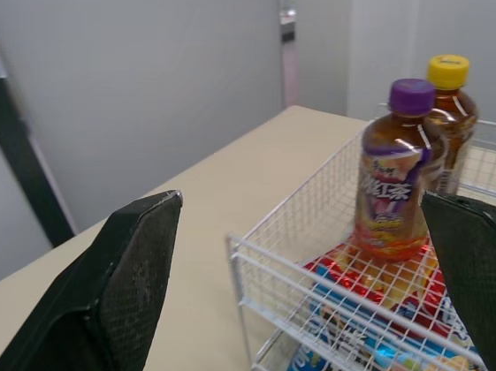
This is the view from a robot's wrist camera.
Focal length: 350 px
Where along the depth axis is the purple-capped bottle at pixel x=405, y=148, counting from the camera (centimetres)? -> 23.3 centimetres.
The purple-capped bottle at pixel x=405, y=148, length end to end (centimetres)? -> 14.1 centimetres.
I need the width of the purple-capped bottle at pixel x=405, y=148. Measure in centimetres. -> 5.7 centimetres.
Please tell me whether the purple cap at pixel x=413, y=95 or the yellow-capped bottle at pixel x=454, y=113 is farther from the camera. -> The yellow-capped bottle.
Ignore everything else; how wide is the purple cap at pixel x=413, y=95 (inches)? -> 1.1 inches.
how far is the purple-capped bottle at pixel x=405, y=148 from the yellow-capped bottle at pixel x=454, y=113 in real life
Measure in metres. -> 0.062 metres.
